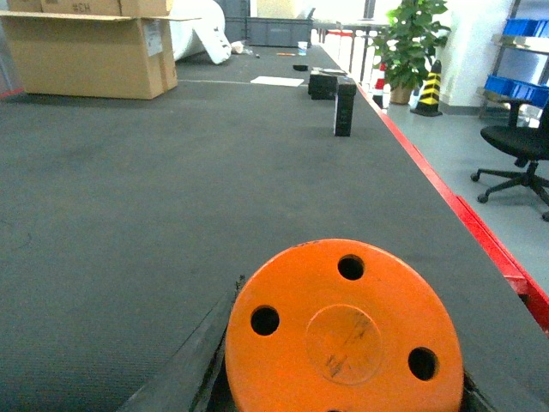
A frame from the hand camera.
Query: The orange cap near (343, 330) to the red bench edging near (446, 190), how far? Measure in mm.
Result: 668mm
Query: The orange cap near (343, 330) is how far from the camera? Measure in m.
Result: 0.065m
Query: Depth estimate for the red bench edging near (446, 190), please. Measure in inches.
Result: 25.8in
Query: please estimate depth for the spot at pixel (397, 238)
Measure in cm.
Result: 51.7cm
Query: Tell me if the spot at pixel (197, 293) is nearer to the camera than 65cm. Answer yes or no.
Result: yes
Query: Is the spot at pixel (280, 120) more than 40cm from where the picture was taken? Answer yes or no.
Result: yes
